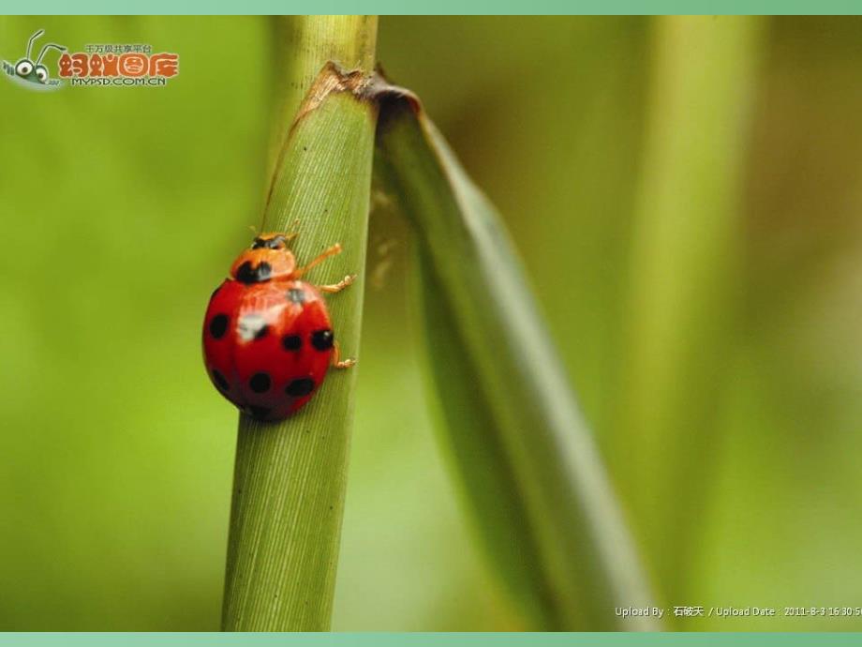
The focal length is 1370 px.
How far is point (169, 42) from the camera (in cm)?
7.5
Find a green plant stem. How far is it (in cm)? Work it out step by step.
Pixel: (320, 428)
Edge pixels: (278, 630), (344, 16)
Span in pixels = √((344 - 278)² + (630 - 16)²) = 618 px
Physical span ≈ 2.3 cm
Distance = focal length · physical span / span in pixels = 1370 · 2.3 / 618 = 5.1 cm
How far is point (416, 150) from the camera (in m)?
0.055
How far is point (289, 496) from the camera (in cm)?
5.0
